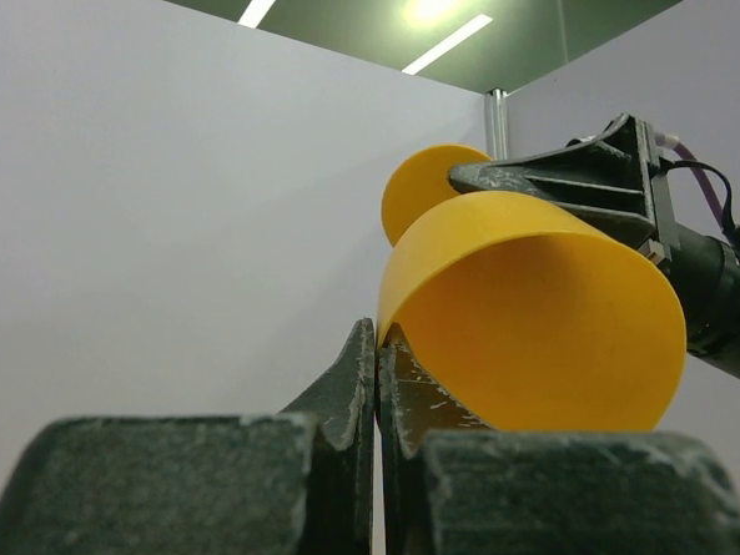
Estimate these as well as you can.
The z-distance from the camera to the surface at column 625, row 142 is 23.9 cm.
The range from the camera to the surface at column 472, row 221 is 13.6 cm.
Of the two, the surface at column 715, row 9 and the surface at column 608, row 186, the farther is the surface at column 715, row 9.
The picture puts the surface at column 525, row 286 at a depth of 18.2 cm.
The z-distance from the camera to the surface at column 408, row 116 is 88.4 cm.
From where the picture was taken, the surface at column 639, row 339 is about 14.0 cm away.
